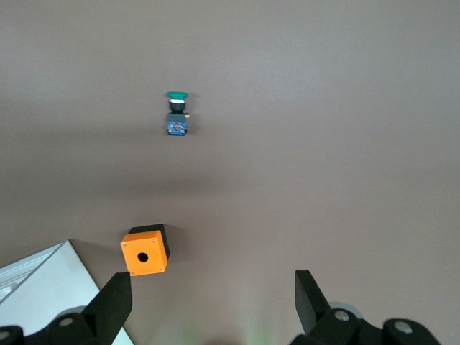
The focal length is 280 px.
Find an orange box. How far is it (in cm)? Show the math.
Position in the image: (145, 251)
Edges: (123, 254), (167, 248)
Size in pixels = sqrt((167 - 123)^2 + (254 - 248)^2) = 44 px
Physical size ≈ 8.7 cm
Distance from the camera = focal length * physical size / size in pixels = 280 * 8.7 / 44 = 55.4 cm
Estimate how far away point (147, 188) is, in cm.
57.9
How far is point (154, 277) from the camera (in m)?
0.640
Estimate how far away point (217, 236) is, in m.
0.612
